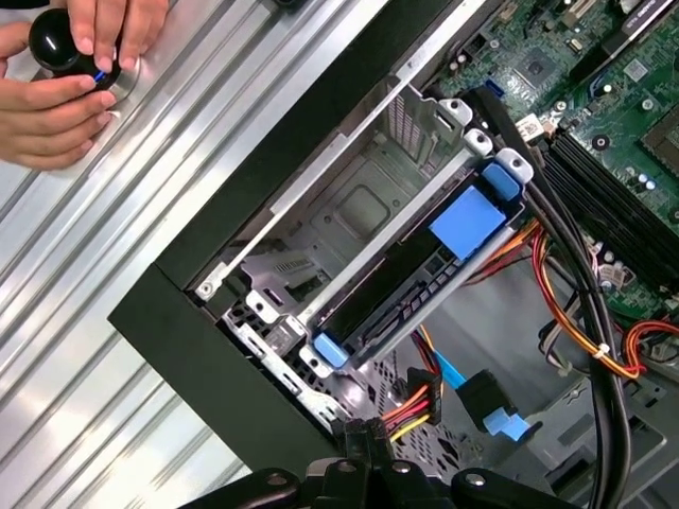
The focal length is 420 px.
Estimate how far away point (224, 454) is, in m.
0.372
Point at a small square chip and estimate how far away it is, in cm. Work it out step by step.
Location: (536, 68)
Edge pixels: (524, 79), (547, 56)
Size in pixels = √((547 - 524)² + (79 - 56)²) = 33 px
Actual size ≈ 2.3 cm
Depth = focal length × actual size / size in pixels = 420 × 2.3 / 33 = 29.3 cm
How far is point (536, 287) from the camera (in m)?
0.330
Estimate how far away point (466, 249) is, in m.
0.181
